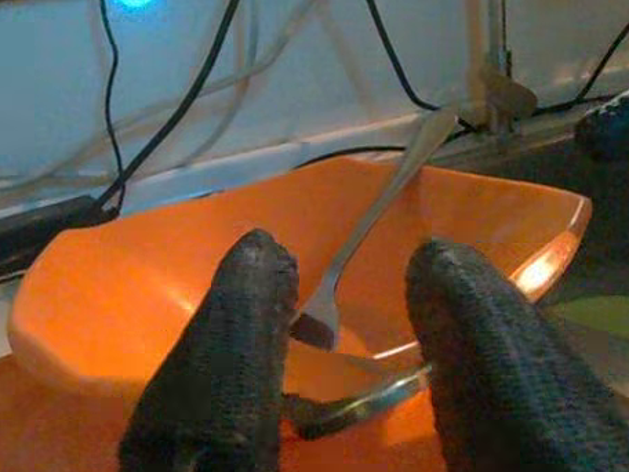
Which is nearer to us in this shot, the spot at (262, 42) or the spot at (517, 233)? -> The spot at (517, 233).
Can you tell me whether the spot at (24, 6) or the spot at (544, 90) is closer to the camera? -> The spot at (24, 6).
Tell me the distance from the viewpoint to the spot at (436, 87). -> About 58.5 cm.
